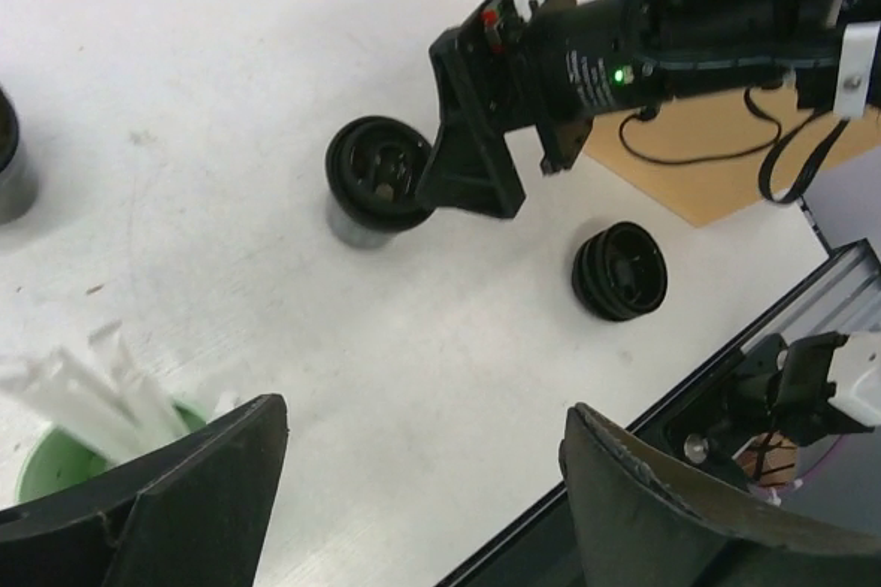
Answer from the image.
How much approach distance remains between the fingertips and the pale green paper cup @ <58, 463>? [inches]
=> around 2.7in
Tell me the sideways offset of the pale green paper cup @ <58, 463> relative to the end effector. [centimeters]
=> left 21.0cm
